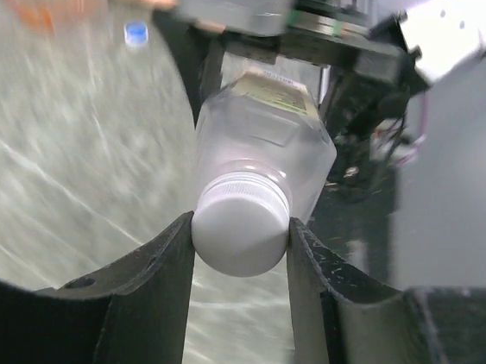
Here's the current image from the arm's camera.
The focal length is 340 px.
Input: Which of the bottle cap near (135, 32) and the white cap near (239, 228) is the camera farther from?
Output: The bottle cap
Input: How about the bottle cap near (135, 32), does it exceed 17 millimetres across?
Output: Yes
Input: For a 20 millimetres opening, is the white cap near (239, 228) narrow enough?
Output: No
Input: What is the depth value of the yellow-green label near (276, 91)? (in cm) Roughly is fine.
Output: About 20 centimetres
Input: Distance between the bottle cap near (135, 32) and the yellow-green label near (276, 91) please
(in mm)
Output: About 315 millimetres
